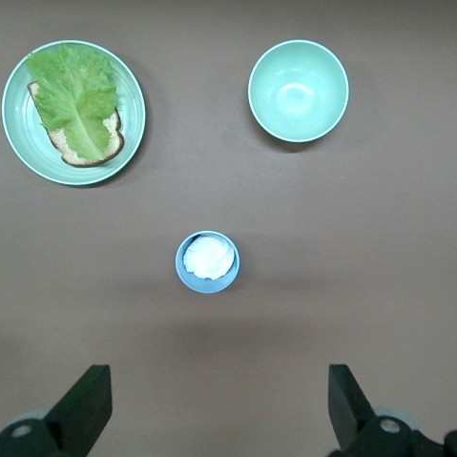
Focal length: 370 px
### Give three numbers, x, y, z, in cm: the position of the tissue-holding blue cup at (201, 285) relative to the camera, with axes x forward, y left, z up.
53.5, 6.2, -7.6

